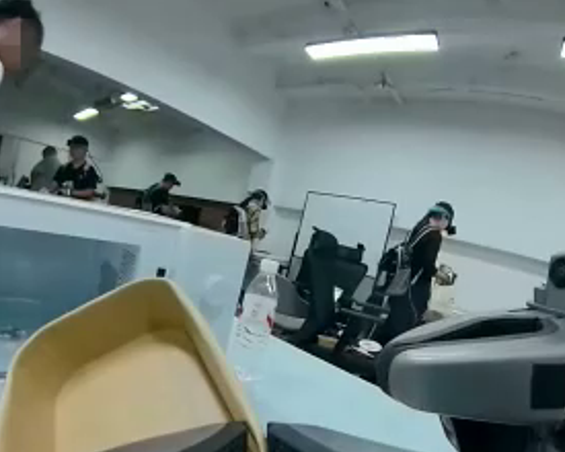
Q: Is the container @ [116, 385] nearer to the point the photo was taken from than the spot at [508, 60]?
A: Yes
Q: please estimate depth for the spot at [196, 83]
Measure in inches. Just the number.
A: 129.7
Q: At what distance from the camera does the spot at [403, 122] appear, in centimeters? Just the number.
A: 371.0
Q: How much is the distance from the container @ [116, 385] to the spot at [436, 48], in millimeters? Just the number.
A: 3019
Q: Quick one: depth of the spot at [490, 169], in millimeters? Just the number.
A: 3116
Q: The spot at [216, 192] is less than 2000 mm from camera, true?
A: No
